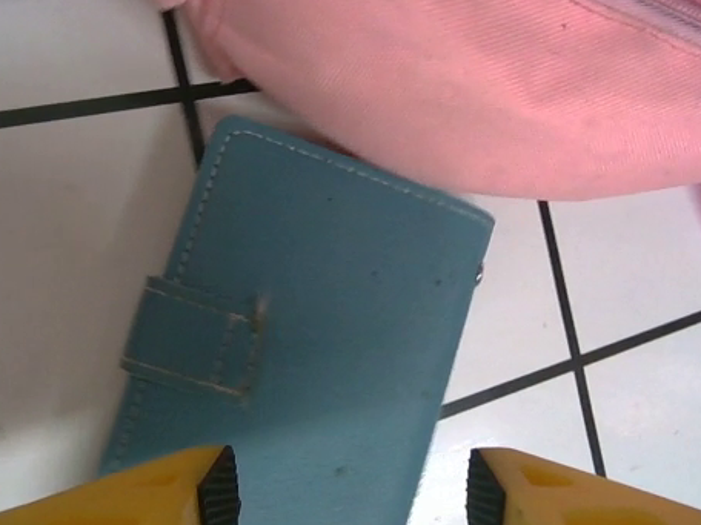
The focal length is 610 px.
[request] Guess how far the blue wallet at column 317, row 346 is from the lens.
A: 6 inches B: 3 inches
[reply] A
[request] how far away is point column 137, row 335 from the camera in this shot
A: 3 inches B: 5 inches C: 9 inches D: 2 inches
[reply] B
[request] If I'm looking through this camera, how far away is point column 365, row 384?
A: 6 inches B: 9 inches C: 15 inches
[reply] A
